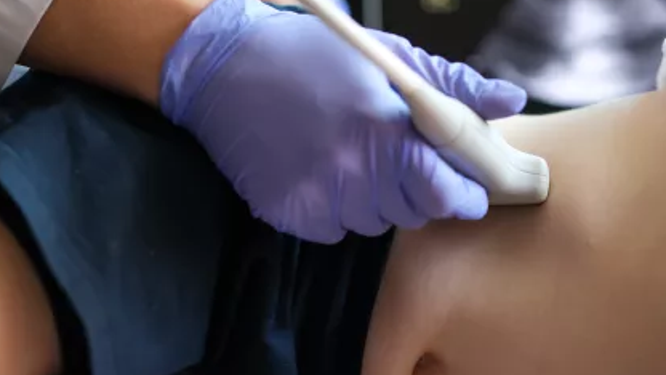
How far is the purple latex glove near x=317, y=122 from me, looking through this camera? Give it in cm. 87.6 cm.
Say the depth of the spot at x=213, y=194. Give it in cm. 90.2 cm.
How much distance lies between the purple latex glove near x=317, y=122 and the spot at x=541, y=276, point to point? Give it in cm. 11.6 cm.
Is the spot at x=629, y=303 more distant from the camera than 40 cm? Yes.
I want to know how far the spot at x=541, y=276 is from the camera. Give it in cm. 90.7 cm.
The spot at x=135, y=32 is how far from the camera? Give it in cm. 90.5 cm.
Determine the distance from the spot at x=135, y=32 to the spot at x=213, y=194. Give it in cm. 7.4 cm.
